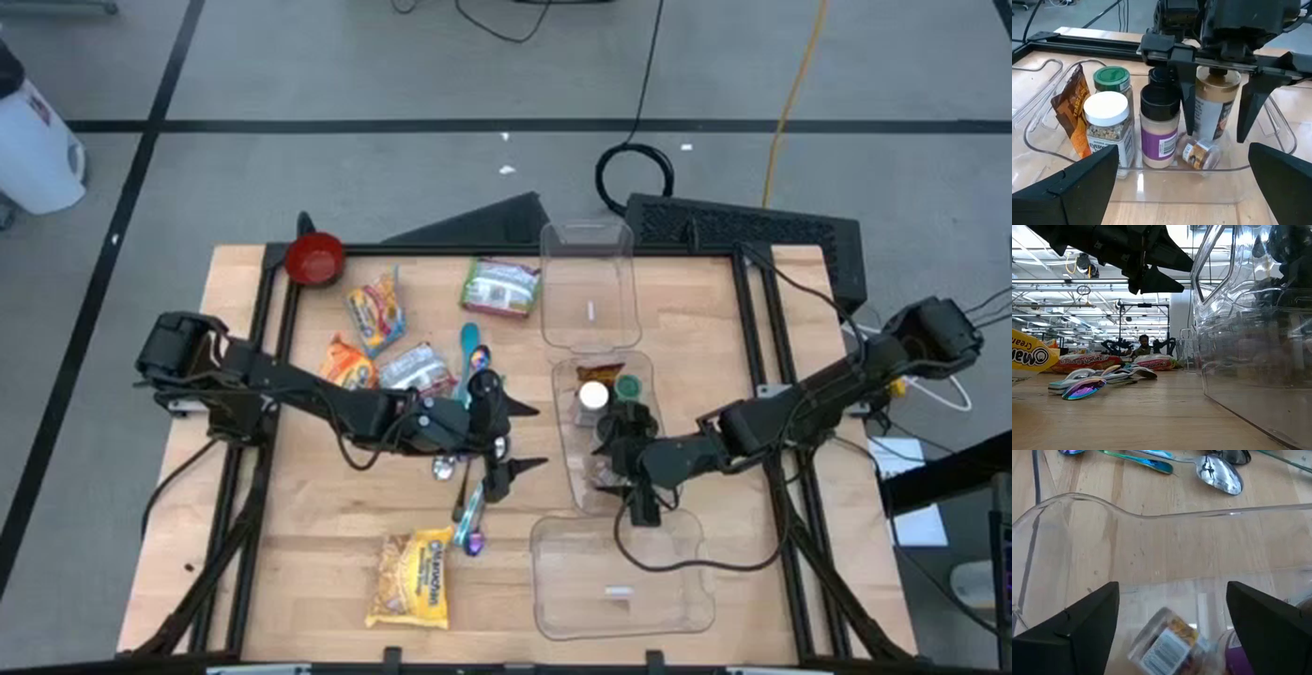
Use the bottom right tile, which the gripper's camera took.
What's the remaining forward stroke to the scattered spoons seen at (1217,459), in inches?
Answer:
Approximately 6.9 in.
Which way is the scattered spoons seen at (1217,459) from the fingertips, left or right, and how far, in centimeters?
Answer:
Roughly 6.2 cm to the right.
